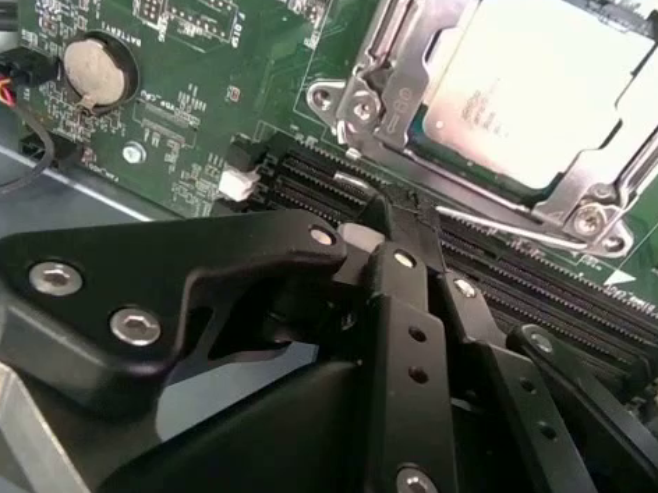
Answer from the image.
Is the spot seen at 409,20 nearer to the point the photo was taken from than the spot at 618,418? (Y/N) N
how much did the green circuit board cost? i can't tell what the board cost from a photo.
The spot at 568,156 vs the spot at 522,425, which is nearer the lens? The spot at 522,425, it seems.
Please report the distance between the lens and the spot at 588,412. [centimeters] Estimated at 9.9 centimetres.
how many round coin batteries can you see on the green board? there's one coin battery on the board.
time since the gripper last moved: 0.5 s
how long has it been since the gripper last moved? it's been 0.5 s since the gripper last moved.
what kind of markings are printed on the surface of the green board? it has small white lettering and lines printed on it.
How far apart, point to point, are the spot seen at 409,20 and the spot at 318,29? [centimeters] 2.6 centimetres or so.
